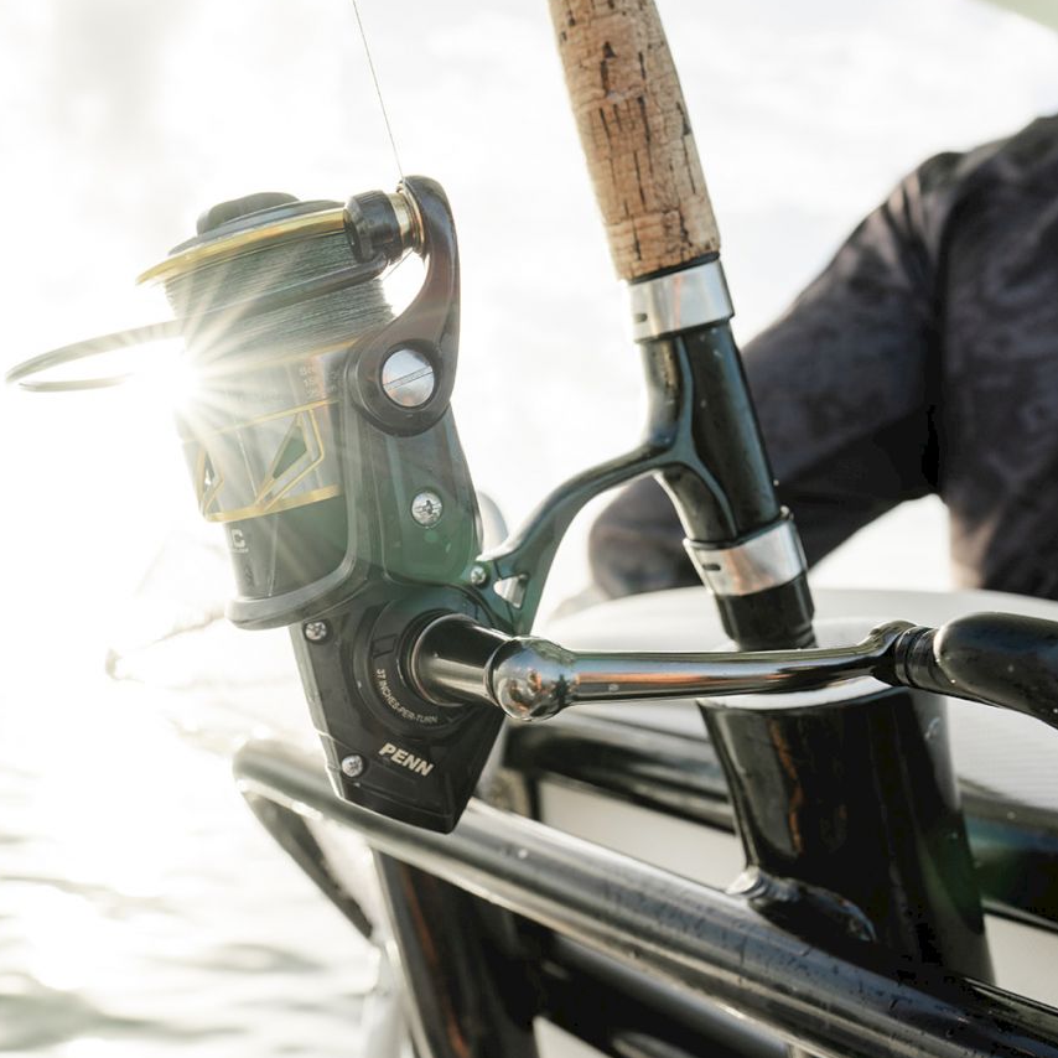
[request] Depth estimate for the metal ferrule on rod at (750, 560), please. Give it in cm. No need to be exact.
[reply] 42 cm
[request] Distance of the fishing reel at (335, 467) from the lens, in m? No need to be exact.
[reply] 0.39 m
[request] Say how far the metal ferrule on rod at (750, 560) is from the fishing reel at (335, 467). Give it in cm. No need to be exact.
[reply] 10 cm
